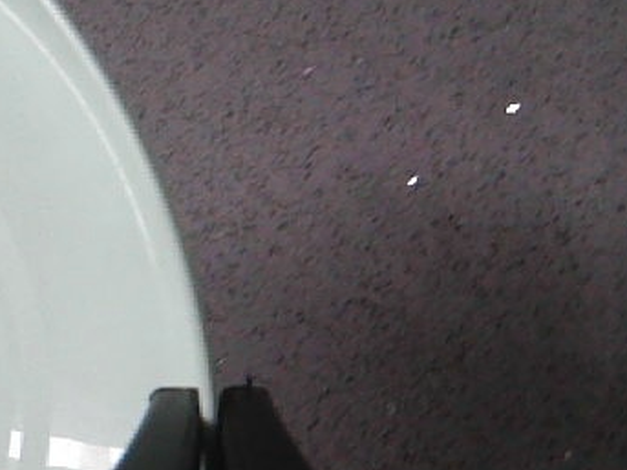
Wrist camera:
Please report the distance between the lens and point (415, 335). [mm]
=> The camera is 374 mm from point (415, 335).
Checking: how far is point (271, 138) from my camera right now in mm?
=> Depth: 435 mm.
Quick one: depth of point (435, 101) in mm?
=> The camera is 419 mm from point (435, 101).
